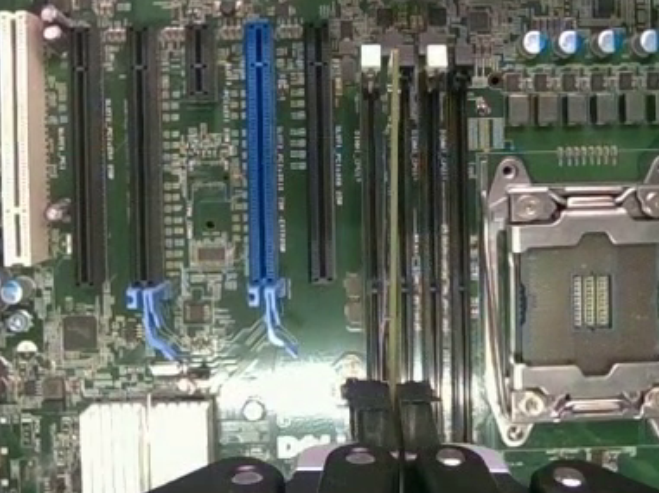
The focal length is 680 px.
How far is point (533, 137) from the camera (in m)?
0.246
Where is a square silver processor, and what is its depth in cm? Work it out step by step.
Position in the image: (595, 332)
Edges: (592, 184), (600, 418)
Apparent size = √((600 − 592)² + (418 − 184)²) = 234 px
Actual size ≈ 8.3 cm
Depth = focal length × actual size / apparent size = 680 × 8.3 / 234 = 24.1 cm
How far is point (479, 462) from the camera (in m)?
0.100
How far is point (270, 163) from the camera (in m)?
0.242
